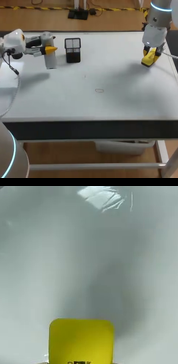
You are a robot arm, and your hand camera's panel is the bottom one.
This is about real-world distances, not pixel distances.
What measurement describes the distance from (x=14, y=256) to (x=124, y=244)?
5.67 inches

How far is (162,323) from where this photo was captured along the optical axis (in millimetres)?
167

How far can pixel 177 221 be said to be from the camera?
8.21 inches

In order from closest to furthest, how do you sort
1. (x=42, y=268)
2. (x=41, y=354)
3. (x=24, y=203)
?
(x=41, y=354) → (x=42, y=268) → (x=24, y=203)

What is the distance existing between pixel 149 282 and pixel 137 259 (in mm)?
32

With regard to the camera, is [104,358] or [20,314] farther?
[20,314]

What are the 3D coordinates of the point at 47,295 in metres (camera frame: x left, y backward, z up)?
(0.048, -0.169, -0.023)

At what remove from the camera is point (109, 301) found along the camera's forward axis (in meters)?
0.171

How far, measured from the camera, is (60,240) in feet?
0.613

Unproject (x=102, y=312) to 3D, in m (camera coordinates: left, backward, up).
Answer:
(-0.015, -0.167, -0.042)

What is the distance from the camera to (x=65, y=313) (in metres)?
0.165

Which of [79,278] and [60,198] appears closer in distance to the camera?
[79,278]

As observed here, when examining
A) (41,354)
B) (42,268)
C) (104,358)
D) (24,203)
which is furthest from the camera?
(24,203)

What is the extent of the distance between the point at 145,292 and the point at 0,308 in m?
0.183

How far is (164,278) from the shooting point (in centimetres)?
18.2

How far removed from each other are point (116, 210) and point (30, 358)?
228 mm

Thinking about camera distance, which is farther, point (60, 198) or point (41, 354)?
point (60, 198)

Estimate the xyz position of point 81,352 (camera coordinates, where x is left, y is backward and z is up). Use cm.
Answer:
(0.5, -9.2, -5.2)

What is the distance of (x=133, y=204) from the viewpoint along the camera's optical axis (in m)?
0.209

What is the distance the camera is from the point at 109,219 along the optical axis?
198 millimetres

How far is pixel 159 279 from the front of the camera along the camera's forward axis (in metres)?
0.181

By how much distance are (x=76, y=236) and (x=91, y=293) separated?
0.074 metres

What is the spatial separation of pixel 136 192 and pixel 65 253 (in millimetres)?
160
